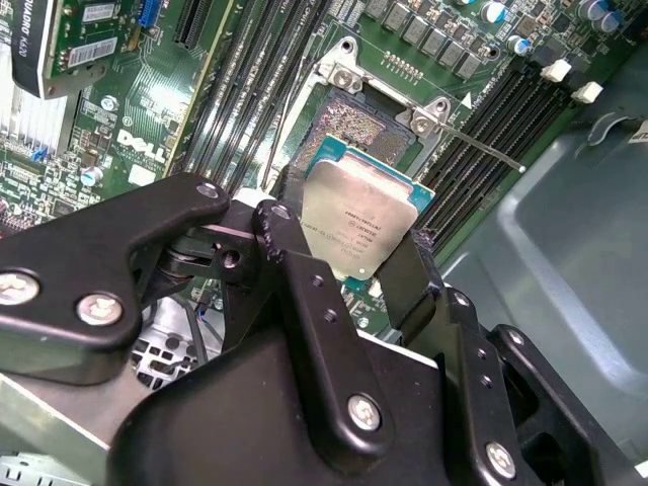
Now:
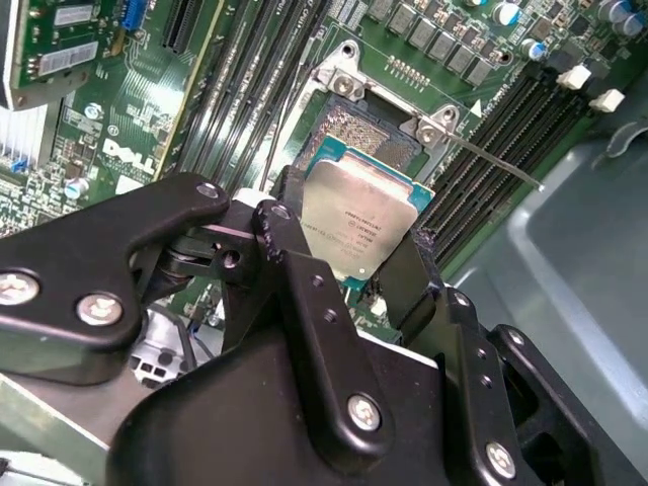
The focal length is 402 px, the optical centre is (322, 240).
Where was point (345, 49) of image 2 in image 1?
[344, 44]
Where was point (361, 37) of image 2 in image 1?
[359, 34]
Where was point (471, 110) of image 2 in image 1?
[462, 102]
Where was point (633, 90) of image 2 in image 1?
[612, 83]
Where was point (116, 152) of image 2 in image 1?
[130, 142]
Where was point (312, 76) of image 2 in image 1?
[313, 70]
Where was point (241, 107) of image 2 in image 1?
[247, 99]
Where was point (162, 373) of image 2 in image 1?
[169, 356]
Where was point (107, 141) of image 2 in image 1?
[121, 131]
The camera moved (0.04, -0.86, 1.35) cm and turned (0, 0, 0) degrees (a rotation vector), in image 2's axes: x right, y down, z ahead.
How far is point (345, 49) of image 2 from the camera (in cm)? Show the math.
Match in image 1: (344, 44)
Lens distortion: small
With the camera's turn undone = (344, 44) rotated by (0, 0, 0) degrees = (344, 44)
Parallax in y = 44 - 49 = -5 px, too small to triangulate
Depth ≈ 17.5 cm
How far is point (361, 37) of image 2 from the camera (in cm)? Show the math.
Match in image 1: (359, 34)
Lens distortion: small
With the camera's turn undone = (359, 34) rotated by (0, 0, 0) degrees = (359, 34)
Parallax in y = 34 - 37 = -3 px, too small to triangulate
Depth ≈ 17.2 cm
